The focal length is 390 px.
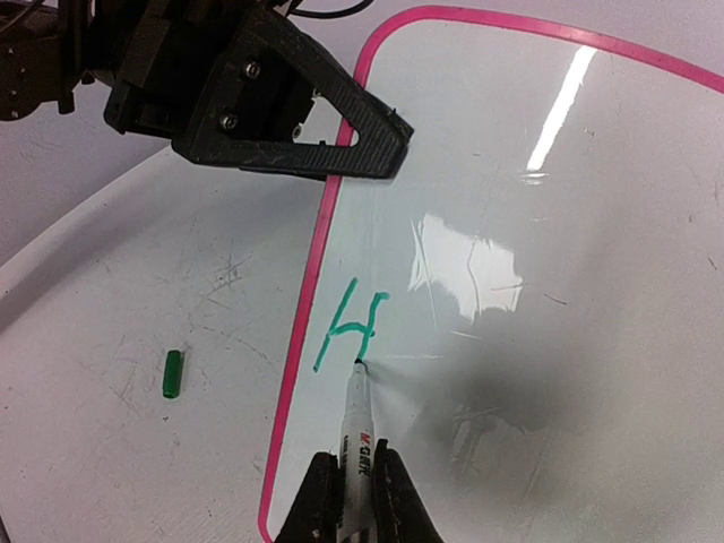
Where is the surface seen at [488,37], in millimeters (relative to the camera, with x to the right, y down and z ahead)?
(45, -78, 108)

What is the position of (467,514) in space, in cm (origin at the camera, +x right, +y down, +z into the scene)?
(4.7, 9.9, 13.5)

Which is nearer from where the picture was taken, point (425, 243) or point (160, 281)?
point (425, 243)

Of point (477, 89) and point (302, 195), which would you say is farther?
point (302, 195)

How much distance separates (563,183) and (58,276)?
53.1 centimetres

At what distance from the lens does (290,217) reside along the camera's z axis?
0.430 metres

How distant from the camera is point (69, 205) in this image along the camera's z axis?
1.678 ft

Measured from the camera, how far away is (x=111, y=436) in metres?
0.262

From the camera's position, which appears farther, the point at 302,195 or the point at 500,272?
the point at 302,195

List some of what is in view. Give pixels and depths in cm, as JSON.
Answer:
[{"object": "white marker", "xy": [358, 419], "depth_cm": 10.5}, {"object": "board", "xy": [543, 339], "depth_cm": 11.6}]

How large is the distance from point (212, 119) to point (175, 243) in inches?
12.91

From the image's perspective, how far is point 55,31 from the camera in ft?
0.426

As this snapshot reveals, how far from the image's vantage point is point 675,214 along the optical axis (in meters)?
0.091

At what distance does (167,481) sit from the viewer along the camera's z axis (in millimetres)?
239

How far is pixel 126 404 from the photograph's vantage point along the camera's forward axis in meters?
0.283

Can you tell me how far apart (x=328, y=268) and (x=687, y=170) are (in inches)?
5.15

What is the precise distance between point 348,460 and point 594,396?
0.283ft

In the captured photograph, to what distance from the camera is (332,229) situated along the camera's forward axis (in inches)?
5.64
